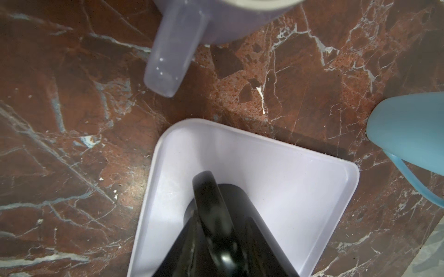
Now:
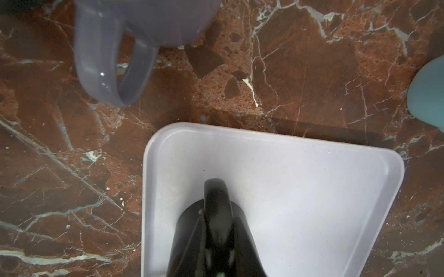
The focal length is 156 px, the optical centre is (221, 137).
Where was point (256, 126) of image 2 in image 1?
[260, 131]
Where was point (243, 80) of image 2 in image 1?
[257, 88]
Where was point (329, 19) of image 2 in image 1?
[329, 52]
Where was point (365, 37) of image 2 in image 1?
[349, 72]
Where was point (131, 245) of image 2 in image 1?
[117, 242]
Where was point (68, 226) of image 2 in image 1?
[40, 220]
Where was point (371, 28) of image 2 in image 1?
[354, 66]
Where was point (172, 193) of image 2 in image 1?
[173, 187]
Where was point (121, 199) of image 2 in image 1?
[115, 191]
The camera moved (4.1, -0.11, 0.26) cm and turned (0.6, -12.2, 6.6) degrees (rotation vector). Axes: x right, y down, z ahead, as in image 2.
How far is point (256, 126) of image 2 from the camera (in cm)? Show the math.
In image 1: (260, 131)
Lens distortion: small
Without the rotation = (260, 131) rotated by (-0.6, 12.2, -6.6) degrees = (297, 125)
Shift in x = 297 - 256 = 41 px
Pixels from centre = 297 - 221 = 76 px
Depth = (focal length * move right - pixels from centre * move ahead) / shift = (156 * 4.1 - 76 * 0.26) / 41 = (639.6 - 19.76) / 41 = 619.84 / 41 = 15.1 cm
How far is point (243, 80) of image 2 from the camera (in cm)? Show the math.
In image 1: (257, 88)
Lens distortion: small
Without the rotation = (257, 88) rotated by (-0.6, 12.2, -6.6) degrees = (288, 80)
Shift in x = 288 - 243 = 45 px
Pixels from centre = 288 - 221 = 67 px
Depth = (focal length * move right - pixels from centre * move ahead) / shift = (156 * 4.1 - 67 * 0.26) / 45 = (639.6 - 17.42) / 45 = 622.18 / 45 = 13.8 cm
